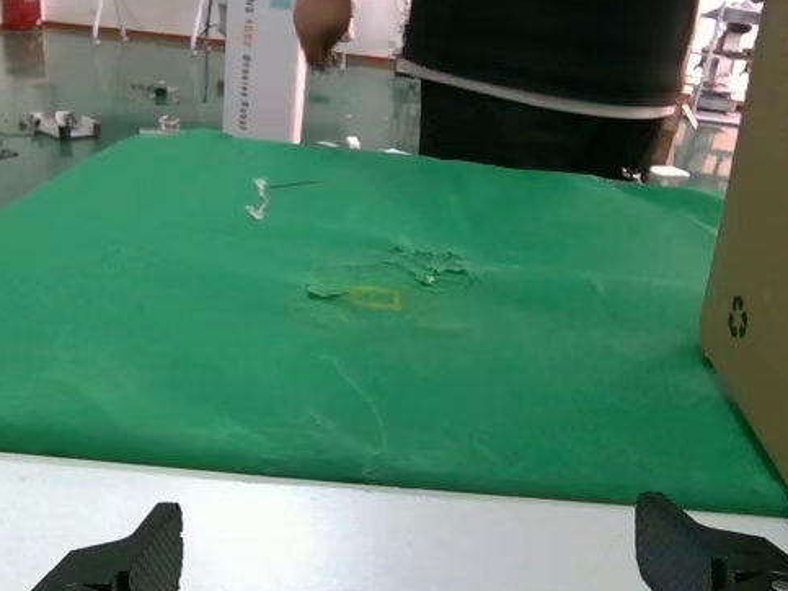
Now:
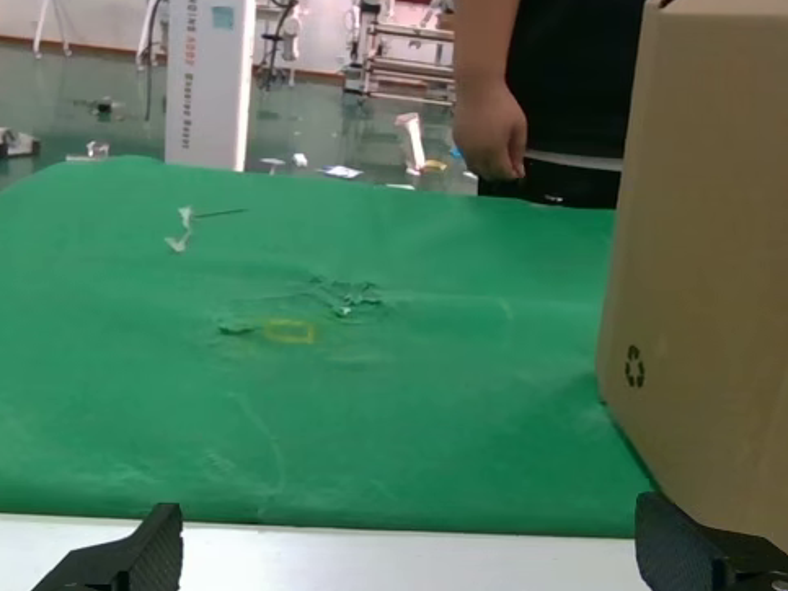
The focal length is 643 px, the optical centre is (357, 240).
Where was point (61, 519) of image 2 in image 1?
[174, 471]
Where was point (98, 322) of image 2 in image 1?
[188, 285]
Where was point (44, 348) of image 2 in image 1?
[140, 308]
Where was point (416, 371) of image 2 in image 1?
[509, 340]
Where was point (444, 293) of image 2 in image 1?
[528, 264]
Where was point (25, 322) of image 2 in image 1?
[118, 283]
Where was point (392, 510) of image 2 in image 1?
[499, 474]
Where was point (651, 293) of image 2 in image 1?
[772, 258]
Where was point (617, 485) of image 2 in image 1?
[732, 459]
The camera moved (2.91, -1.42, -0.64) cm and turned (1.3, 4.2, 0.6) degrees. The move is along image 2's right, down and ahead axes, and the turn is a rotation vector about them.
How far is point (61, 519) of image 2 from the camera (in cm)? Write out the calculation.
Same point in image 1: (174, 471)
Lens distortion: small
With the camera's turn undone = (174, 471) rotated by (-1.3, -4.2, -0.6) degrees = (123, 496)
Disparity in x = 123 - 61 = 62 px
Pixels from centre = 123 - 357 = -234 px
Depth = (focal length · move right - pixels from centre · move ahead) / disparity = (643 · 2.91 - (-234) · (-0.64)) / 62 = (1871.13 - 149.76) / 62 = 1721.37 / 62 = 27.8 cm
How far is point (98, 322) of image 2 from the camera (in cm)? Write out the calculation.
Same point in image 1: (188, 285)
Lens distortion: small
With the camera's turn undone = (188, 285) rotated by (-1.3, -4.2, -0.6) degrees = (137, 303)
Disparity in x = 137 - 98 = 39 px
Pixels from centre = 137 - 357 = -220 px
Depth = (focal length · move right - pixels from centre · move ahead) / disparity = (643 · 2.91 - (-220) · (-0.64)) / 39 = (1871.13 - 140.8) / 39 = 1730.33 / 39 = 44.4 cm
